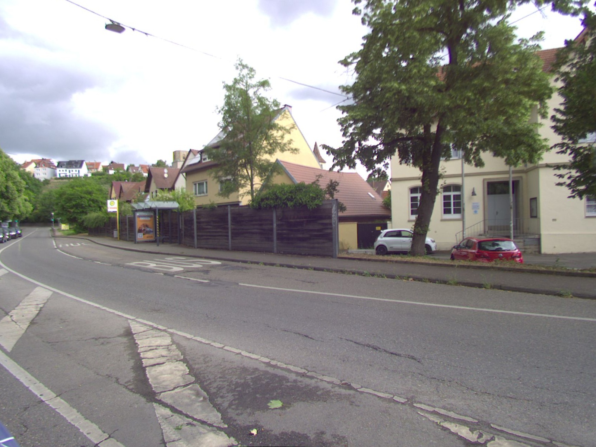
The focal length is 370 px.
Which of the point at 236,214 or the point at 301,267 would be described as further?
the point at 236,214

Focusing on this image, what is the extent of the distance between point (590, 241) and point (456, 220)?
21.2ft

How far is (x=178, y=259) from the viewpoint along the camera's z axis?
51.7 feet

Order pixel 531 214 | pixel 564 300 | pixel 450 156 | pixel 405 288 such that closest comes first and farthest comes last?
pixel 564 300, pixel 405 288, pixel 450 156, pixel 531 214

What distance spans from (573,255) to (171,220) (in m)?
22.8

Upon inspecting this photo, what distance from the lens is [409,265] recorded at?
446 inches

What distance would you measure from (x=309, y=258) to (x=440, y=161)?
18.8 ft

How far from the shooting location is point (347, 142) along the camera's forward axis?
15119 millimetres

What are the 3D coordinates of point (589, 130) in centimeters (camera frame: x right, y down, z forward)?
(713, -221, 968)

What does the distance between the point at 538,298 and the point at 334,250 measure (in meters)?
6.90

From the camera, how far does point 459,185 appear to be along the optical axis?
2429 centimetres

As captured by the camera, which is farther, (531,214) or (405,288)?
(531,214)

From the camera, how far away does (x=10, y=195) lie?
56.1 meters

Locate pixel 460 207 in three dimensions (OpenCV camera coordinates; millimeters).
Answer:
(10217, -987, 24370)

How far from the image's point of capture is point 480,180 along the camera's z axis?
23.8m

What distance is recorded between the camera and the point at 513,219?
20864 mm

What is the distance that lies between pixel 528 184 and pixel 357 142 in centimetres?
1354

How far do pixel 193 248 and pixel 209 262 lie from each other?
6.13 metres

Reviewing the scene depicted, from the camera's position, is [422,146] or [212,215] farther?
[212,215]

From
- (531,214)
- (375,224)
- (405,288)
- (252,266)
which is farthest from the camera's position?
(375,224)

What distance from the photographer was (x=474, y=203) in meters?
23.9

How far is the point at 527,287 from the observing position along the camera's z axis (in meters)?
7.88

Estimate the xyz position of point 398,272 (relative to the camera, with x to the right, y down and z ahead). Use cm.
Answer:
(261, 126, 1001)
